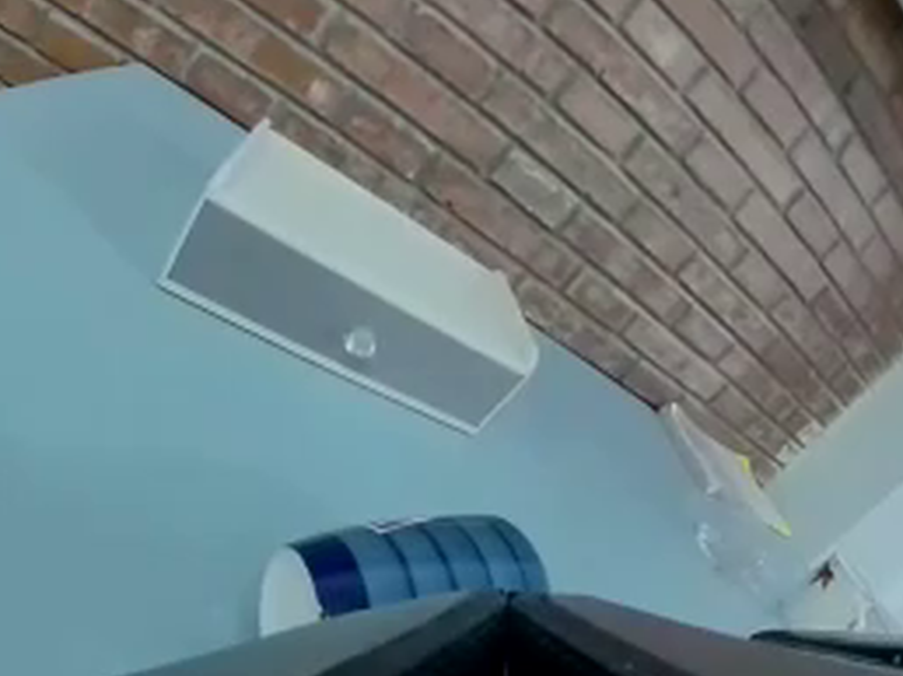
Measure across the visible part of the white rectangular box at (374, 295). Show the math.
True size ≈ 23.0 cm
Edges: (204, 201), (522, 378)
Size in pixels = √((522 − 204)² + (378 − 201)²) = 364 px
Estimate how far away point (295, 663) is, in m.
0.073
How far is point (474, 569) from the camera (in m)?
0.179
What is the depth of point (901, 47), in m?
0.572
